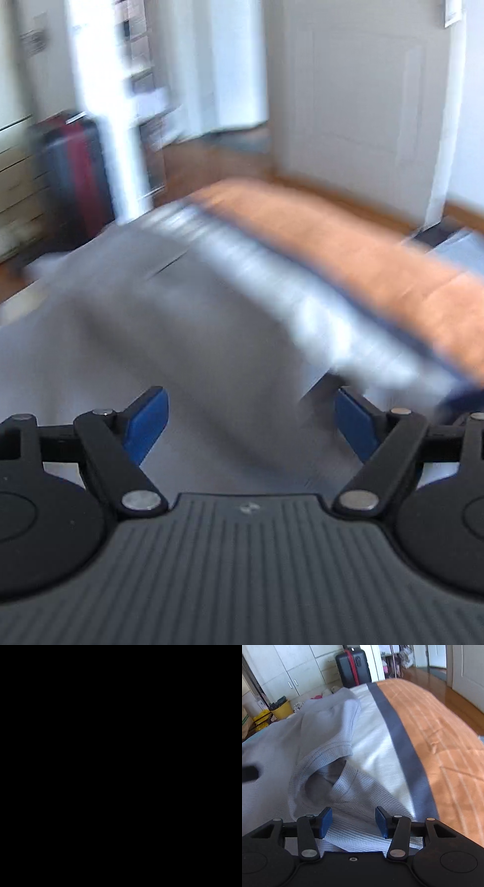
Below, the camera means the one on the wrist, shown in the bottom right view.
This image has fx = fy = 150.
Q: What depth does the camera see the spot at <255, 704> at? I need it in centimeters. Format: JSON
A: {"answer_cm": 146.0}
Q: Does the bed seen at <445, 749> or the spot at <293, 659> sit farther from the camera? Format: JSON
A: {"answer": "spot at <293, 659>"}
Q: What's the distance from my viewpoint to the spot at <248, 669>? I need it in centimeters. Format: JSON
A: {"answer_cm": 104.5}
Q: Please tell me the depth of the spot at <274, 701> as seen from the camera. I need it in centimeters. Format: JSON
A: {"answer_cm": 148.9}
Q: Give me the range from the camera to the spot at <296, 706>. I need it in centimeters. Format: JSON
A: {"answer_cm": 150.9}
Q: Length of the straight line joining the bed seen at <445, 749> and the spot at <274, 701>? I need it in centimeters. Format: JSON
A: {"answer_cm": 191.7}
